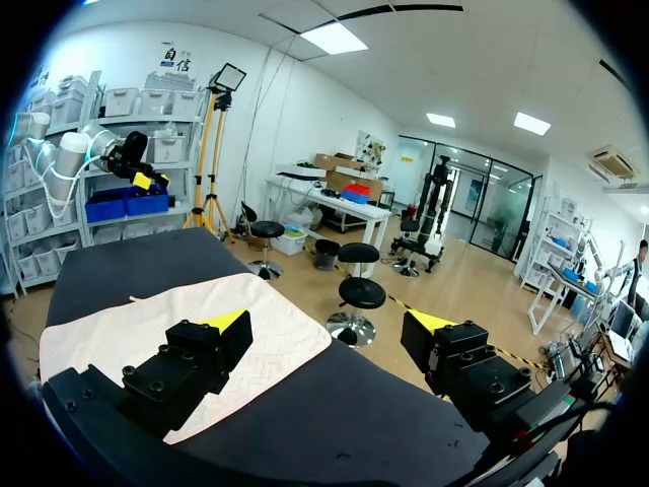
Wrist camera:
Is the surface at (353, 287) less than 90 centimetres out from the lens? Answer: No
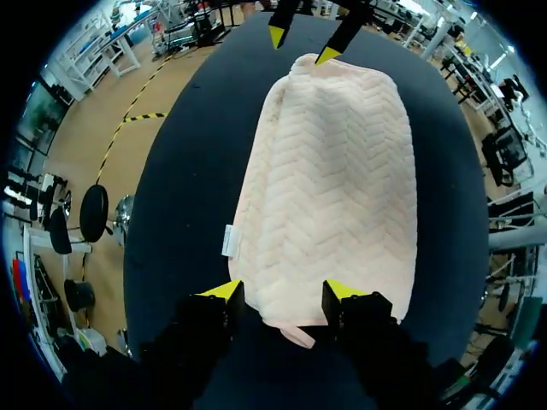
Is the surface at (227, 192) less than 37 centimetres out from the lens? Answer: Yes
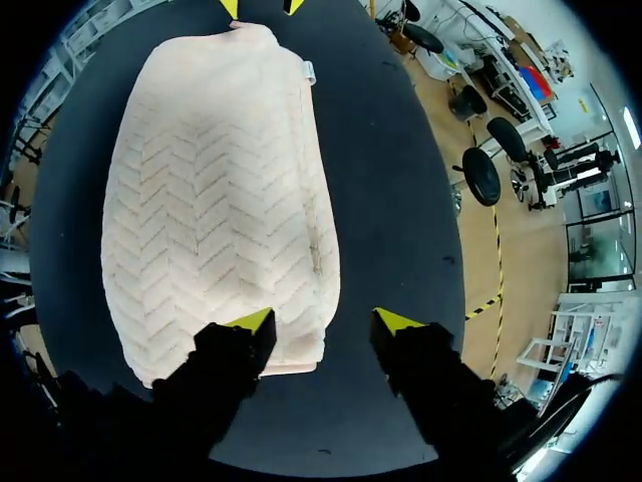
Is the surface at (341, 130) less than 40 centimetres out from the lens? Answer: Yes
